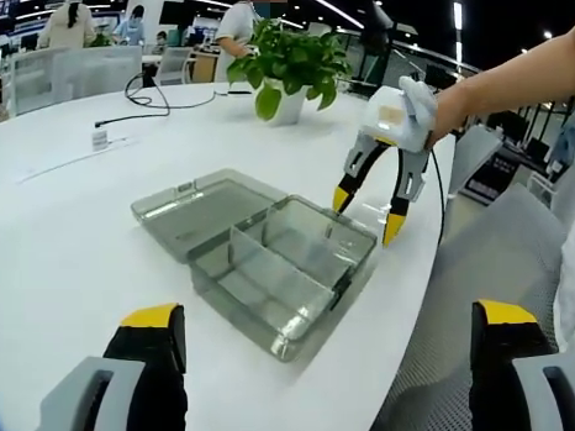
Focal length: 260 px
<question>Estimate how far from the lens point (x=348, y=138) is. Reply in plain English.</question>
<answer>Somewhere near 75cm.</answer>
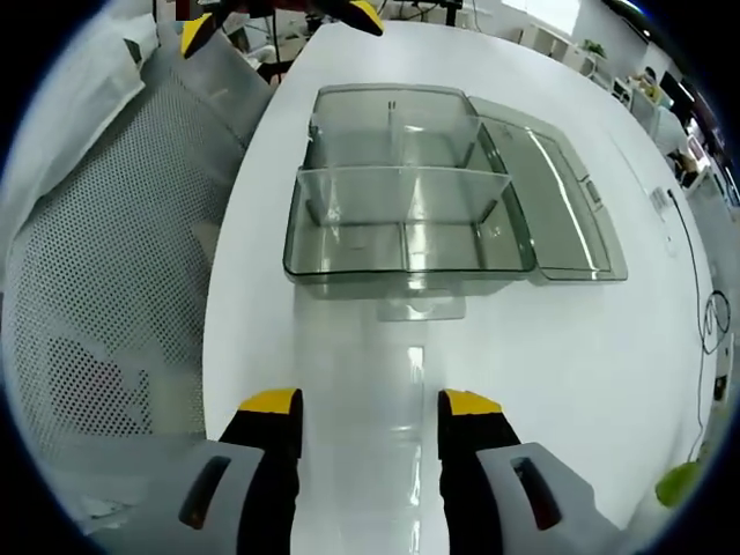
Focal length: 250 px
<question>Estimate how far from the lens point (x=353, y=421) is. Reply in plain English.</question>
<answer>Somewhere near 12cm.</answer>
